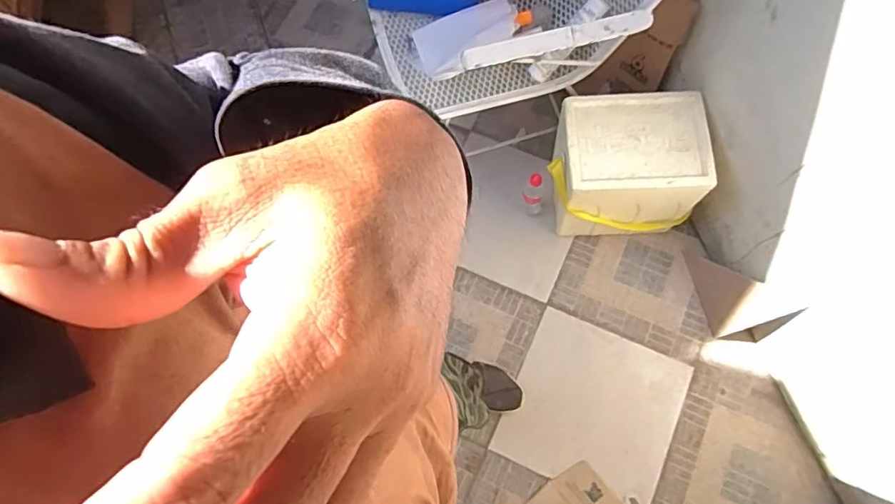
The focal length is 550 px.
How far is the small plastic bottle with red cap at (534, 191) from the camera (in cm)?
145.4
